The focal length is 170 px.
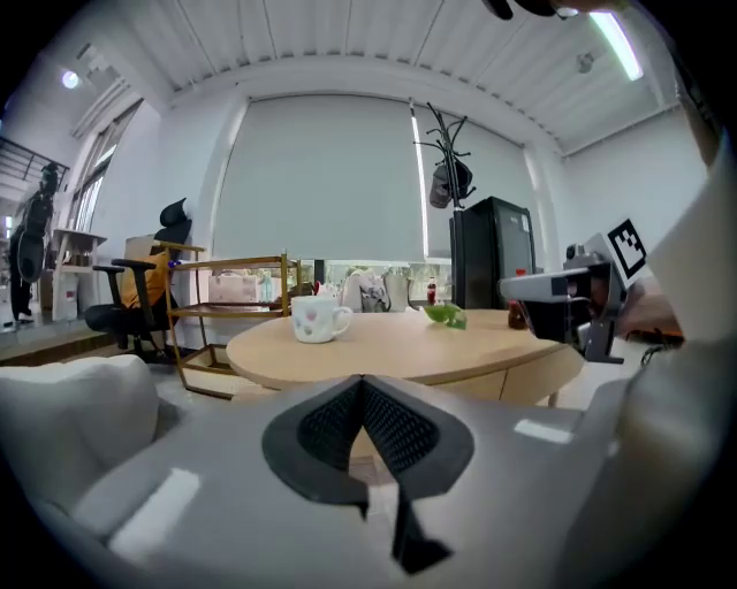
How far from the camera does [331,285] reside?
1150 millimetres

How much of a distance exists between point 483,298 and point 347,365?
3.054ft

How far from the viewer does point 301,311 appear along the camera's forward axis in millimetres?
316

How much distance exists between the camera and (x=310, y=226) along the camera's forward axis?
48.92 inches

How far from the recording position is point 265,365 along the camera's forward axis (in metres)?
0.217

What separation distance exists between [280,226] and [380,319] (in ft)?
3.665

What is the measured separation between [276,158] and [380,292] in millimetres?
1444

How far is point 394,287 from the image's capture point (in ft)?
3.735

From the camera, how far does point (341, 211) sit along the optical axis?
126.9 cm

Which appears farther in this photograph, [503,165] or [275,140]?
[503,165]

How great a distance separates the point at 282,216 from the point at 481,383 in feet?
4.827

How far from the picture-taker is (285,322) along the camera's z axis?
51.3cm

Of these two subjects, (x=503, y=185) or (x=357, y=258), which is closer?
(x=357, y=258)

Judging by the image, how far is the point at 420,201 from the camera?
1.349m

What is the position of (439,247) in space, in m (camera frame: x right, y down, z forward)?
(0.631, -0.368, 1.370)

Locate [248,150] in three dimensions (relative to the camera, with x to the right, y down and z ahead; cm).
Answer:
(-106.0, -129.7, 114.5)

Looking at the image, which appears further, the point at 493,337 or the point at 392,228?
the point at 392,228

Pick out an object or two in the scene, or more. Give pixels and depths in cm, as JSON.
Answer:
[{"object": "wooden shelf rack", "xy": [229, 299], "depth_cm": 99.4}]
